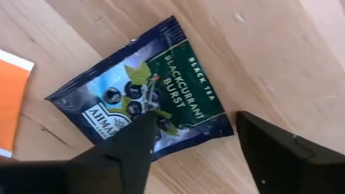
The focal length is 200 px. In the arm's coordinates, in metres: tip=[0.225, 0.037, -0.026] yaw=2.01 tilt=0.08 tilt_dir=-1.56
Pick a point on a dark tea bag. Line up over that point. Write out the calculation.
Dark tea bag: pixel (147, 93)
Going straight down, the gripper lands at: (200, 115)
Gap right in the image ≈ -0.029 m
Gap up in the image ≈ 0.014 m
Image right, in the arm's axes = (cos(yaw), sin(yaw)) = (cos(2.01), sin(2.01)) = (-0.425, 0.905)
Image up, in the arm's axes = (-sin(yaw), cos(yaw)) = (-0.905, -0.425)
Move = gap right · image right + gap up · image up = -0.029 · (-0.425, 0.905) + 0.014 · (-0.905, -0.425) = (0.000, -0.032) m
Target = tip + move = (0.225, 0.037) + (0.000, -0.032) = (0.225, 0.005) m
Distance to move = √(0.000² + (-0.032)²) = 0.032 m
Lined up to begin with (within 0.02 m)? 0.032 ≥ 0.02, so no
